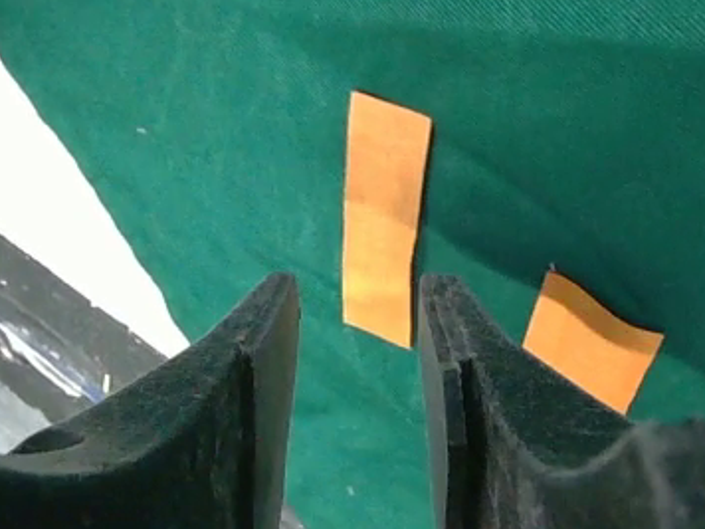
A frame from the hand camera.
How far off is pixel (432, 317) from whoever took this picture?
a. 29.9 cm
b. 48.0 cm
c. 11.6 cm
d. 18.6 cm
c
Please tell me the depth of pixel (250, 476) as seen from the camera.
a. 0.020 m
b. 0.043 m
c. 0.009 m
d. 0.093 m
d
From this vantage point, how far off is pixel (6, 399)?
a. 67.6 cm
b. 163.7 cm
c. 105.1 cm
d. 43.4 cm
d
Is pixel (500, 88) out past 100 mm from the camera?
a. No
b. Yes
b
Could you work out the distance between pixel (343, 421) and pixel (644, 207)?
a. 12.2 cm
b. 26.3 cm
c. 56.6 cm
a
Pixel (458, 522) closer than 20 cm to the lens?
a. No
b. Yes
b
